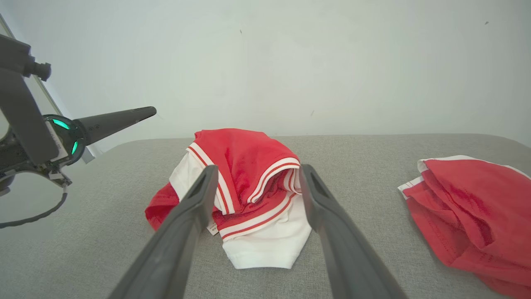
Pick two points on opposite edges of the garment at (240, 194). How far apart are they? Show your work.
True size ~ 13.9 cm
Edges: (220, 236), (269, 136)
Size in pixels = sqrt((269 - 220)**2 + (236 - 136)**2) = 111 px
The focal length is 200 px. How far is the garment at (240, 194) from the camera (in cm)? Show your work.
Distance from the camera = focal length * true size / size in pixels = 200 * 13.9 / 111 = 25.0 cm
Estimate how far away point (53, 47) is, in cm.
71.6
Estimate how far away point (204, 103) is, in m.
0.671
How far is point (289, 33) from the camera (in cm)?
50.3
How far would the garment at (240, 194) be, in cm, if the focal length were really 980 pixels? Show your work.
Distance from the camera = focal length * true size / size in pixels = 980 * 13.9 / 111 = 122.7 cm
